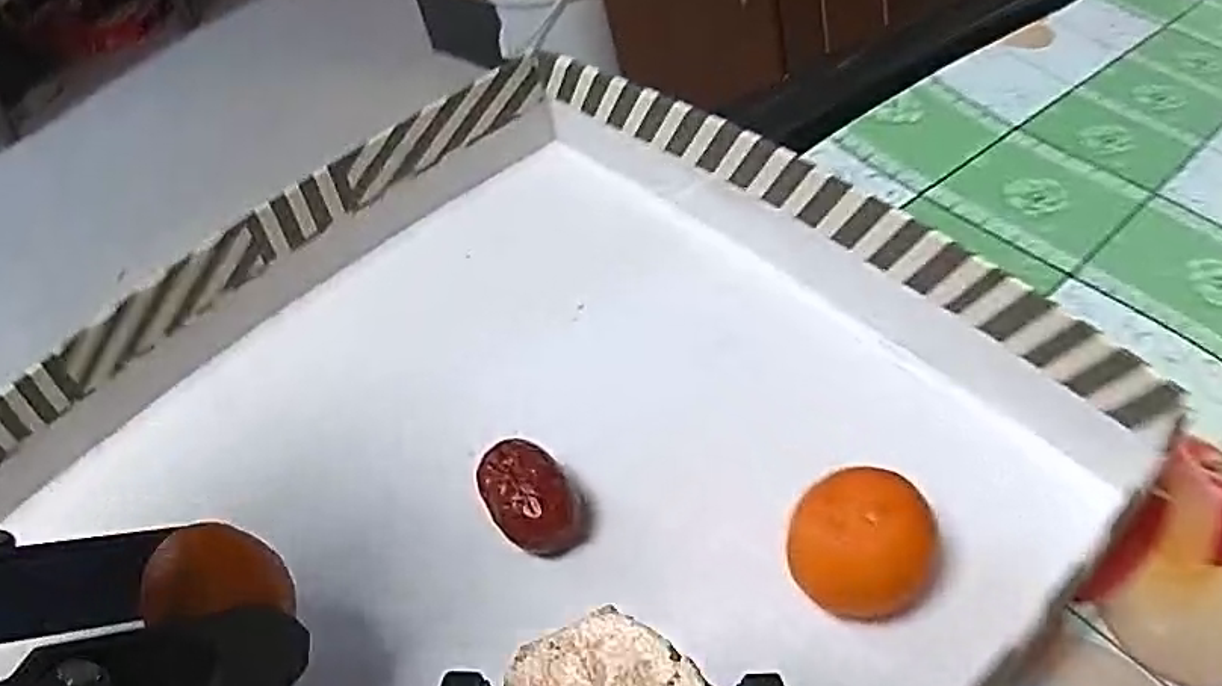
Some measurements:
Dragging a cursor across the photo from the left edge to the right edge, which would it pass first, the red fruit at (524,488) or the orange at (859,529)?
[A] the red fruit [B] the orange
[A] the red fruit
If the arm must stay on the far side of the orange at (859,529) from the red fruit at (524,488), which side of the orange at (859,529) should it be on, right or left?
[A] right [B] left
[A] right
